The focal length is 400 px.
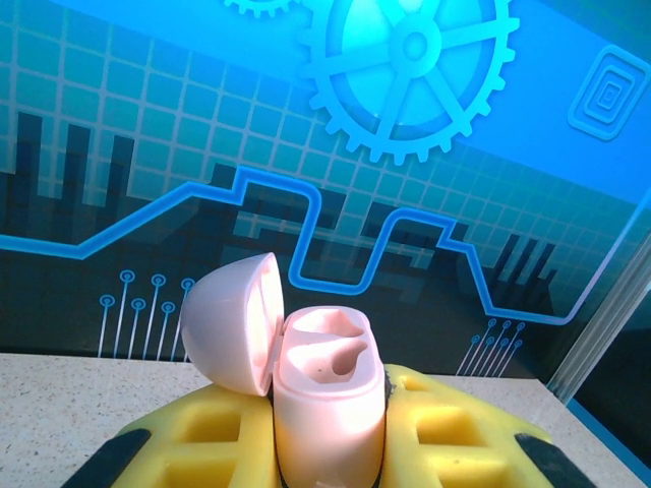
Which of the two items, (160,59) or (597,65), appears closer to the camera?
(160,59)

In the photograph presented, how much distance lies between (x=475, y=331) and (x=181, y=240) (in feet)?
1.758

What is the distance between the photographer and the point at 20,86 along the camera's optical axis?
0.384 metres

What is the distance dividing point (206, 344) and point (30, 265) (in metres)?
0.506

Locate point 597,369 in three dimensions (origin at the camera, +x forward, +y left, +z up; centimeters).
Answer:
(80.6, -56.0, -26.0)

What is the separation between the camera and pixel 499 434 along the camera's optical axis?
0.060m

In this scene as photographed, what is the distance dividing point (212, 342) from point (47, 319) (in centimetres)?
53.9

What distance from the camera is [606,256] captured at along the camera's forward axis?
0.737 metres

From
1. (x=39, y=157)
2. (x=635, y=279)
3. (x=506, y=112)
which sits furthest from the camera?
(x=635, y=279)

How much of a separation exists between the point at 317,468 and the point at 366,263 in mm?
529

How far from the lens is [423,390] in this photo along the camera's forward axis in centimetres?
7.5

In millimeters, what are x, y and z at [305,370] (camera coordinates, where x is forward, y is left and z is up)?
(75, 4, -24)

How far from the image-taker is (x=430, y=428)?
0.068 metres

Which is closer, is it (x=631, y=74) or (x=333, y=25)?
(x=333, y=25)

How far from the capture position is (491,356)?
76.7 centimetres

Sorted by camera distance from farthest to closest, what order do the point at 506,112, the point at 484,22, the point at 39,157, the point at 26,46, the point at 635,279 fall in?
1. the point at 635,279
2. the point at 506,112
3. the point at 484,22
4. the point at 39,157
5. the point at 26,46

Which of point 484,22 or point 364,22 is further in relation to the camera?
point 484,22

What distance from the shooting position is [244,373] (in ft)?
0.215

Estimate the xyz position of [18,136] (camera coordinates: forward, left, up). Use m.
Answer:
(0.401, 0.314, 0.109)

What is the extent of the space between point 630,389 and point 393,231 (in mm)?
590

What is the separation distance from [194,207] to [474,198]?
40.1 cm

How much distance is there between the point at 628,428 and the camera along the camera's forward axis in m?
0.740

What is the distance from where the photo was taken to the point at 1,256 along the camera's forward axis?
443 mm
